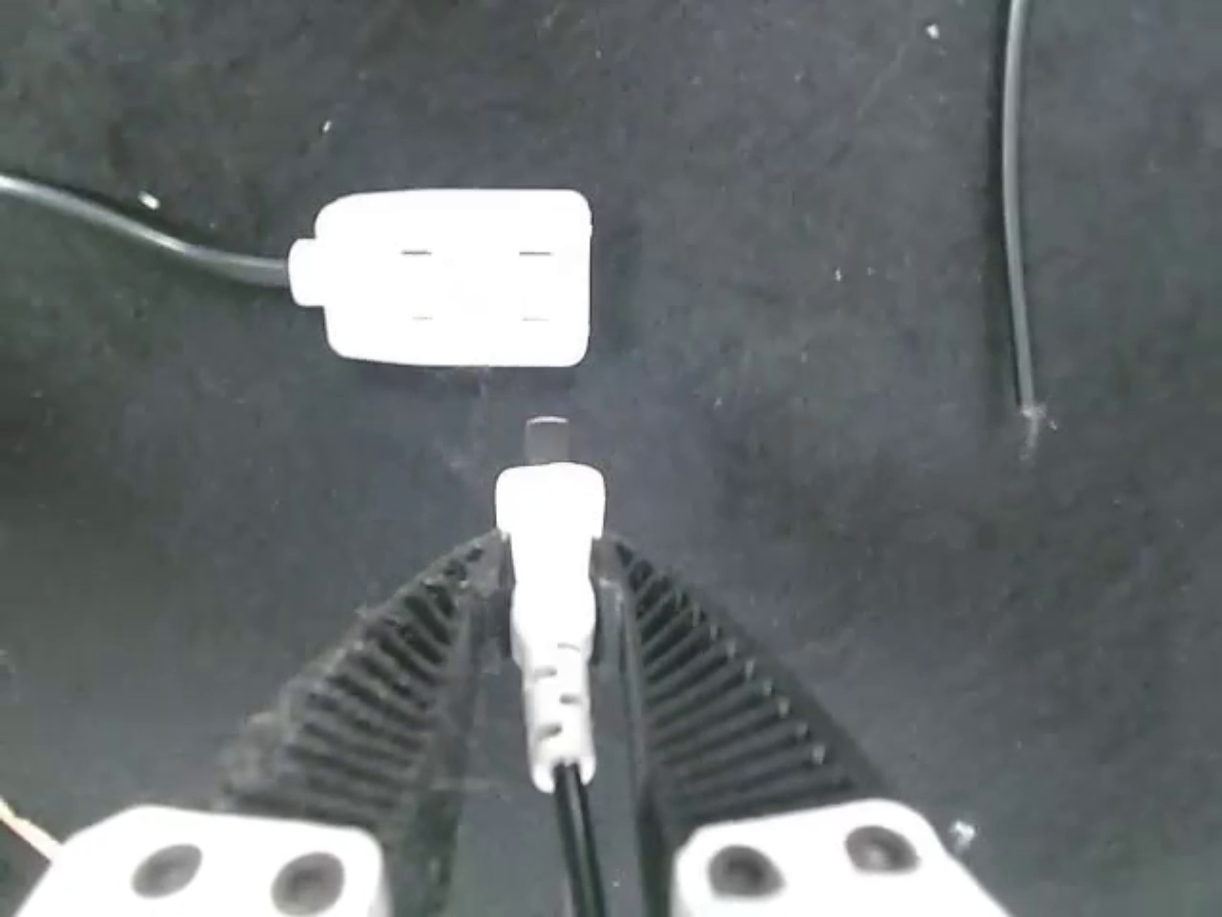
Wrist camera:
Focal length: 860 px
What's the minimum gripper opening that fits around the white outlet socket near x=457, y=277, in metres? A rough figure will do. 0.03 m.
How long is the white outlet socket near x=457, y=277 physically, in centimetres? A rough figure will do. 6 cm.
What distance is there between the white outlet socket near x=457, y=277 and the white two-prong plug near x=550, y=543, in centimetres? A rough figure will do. 6 cm.
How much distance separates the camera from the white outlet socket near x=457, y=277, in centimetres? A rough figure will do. 16 cm.
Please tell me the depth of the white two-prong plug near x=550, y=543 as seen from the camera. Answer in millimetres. 125 mm.
